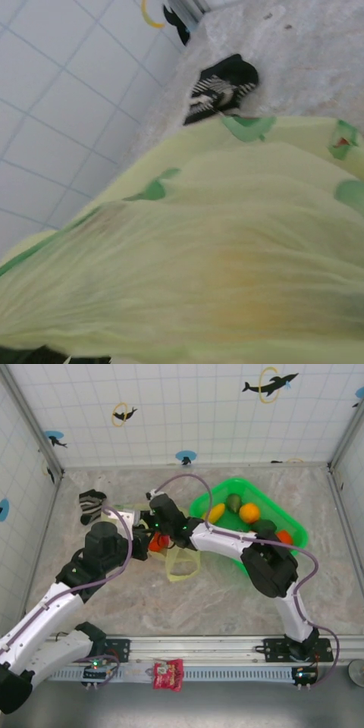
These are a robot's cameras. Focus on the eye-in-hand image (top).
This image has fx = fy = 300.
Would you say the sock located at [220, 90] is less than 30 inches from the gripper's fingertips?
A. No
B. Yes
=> B.
